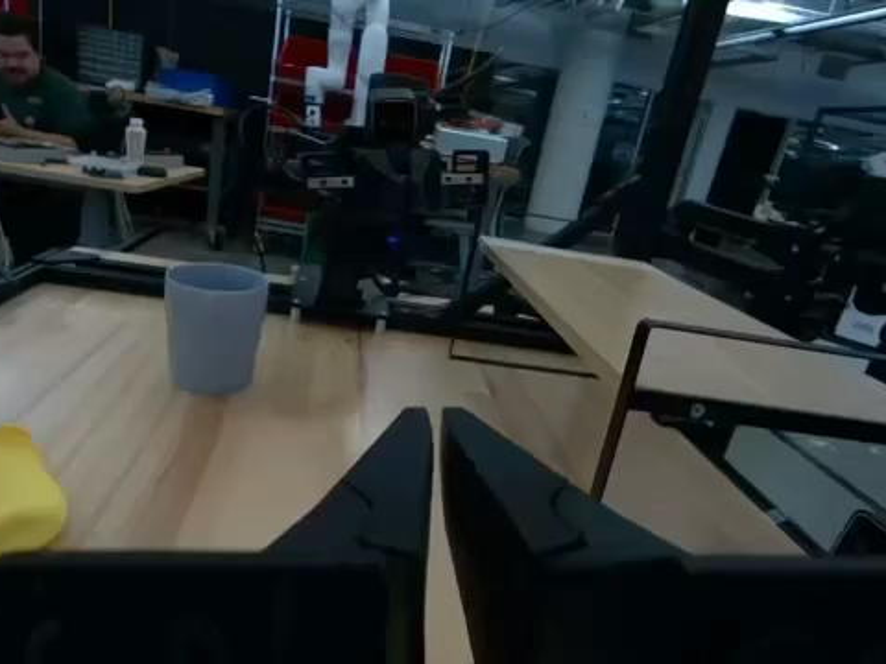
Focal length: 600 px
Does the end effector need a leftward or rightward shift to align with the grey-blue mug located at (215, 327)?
The answer is left.

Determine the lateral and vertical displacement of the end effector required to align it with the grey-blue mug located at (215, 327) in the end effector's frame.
Go 15.8 centimeters to the left and 10.6 centimeters down.

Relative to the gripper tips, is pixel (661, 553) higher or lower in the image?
In the image, pixel (661, 553) appears lower than the gripper tips.

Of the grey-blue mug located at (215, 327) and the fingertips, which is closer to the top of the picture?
The grey-blue mug located at (215, 327) is nearer the top of the picture than the fingertips.

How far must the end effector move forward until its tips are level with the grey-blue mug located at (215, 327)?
Around 37.6 centimeters to go.

